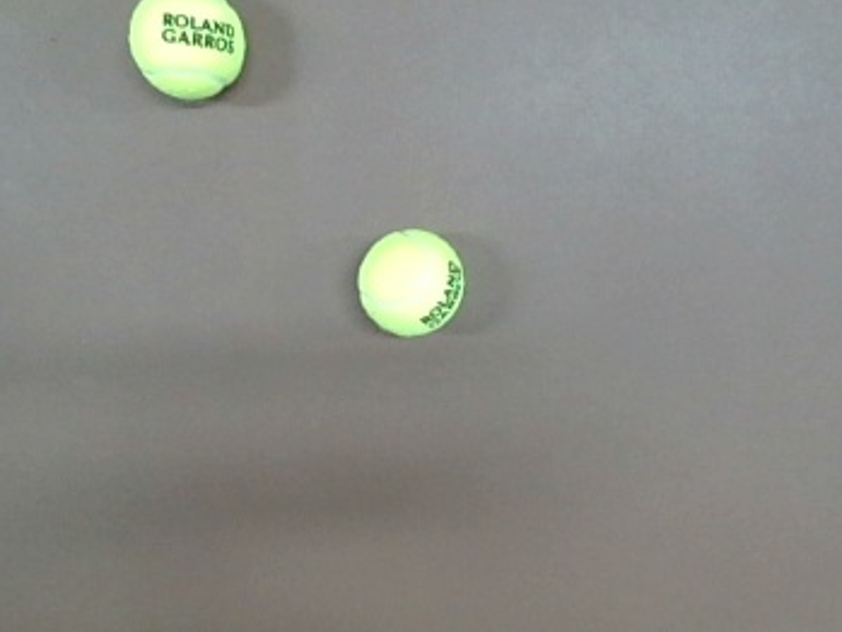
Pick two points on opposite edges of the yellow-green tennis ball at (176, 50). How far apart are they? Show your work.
Real size ≈ 6.6 cm
Opposite edges: (147, 80), (226, 1)
Size in the image = √((226 − 147)² + (80 − 1)²) = 112 px
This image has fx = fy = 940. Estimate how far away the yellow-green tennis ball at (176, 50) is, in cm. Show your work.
Distance from the camera = focal length × real size ÷ size in the image = 940 × 6.6 ÷ 112 = 55.4 cm
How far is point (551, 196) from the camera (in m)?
0.622
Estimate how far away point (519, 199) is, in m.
0.622
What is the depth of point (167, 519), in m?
0.666
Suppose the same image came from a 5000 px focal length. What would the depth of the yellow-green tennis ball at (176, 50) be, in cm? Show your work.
Distance from the camera = focal length × real size ÷ size in the image = 5000 × 6.6 ÷ 112 = 294.6 cm
